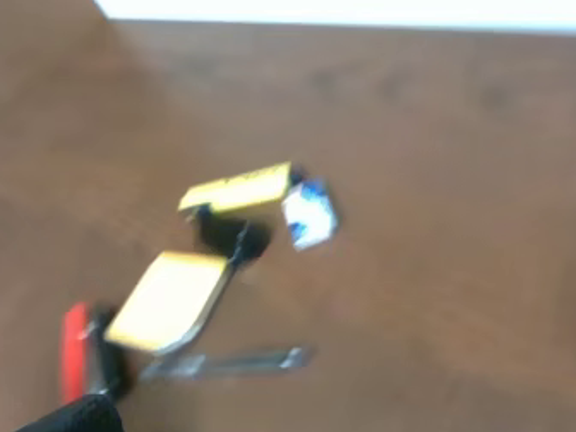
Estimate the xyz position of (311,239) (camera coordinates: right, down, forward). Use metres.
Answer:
(0.020, 0.019, 0.453)

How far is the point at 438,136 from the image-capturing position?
0.48 meters

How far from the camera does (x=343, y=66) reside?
61.3cm

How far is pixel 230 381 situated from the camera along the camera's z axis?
0.41m

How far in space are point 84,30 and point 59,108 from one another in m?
0.19

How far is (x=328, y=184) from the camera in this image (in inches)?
19.85

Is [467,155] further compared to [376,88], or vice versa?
[376,88]

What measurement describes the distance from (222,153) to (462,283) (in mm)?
314

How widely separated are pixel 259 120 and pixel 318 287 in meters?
0.24

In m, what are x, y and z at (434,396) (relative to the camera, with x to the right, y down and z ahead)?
(0.092, 0.114, 0.337)

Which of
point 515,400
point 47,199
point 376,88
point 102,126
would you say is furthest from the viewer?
point 102,126

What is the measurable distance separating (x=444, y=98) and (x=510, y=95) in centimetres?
6.1

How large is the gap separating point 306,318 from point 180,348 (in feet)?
0.35

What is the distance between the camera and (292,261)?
1.519 ft

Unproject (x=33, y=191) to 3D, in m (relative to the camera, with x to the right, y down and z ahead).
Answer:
(-0.297, -0.029, 0.716)

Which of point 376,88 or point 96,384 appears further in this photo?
point 376,88

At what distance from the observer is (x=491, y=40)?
53.5 cm

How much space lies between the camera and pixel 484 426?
31.2cm

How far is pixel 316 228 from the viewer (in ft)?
1.49

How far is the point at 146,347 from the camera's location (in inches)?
17.97

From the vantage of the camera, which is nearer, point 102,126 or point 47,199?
point 47,199

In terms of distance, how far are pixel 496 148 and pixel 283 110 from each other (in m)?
0.25

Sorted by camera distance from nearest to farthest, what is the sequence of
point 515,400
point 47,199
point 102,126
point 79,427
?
point 79,427 < point 515,400 < point 47,199 < point 102,126
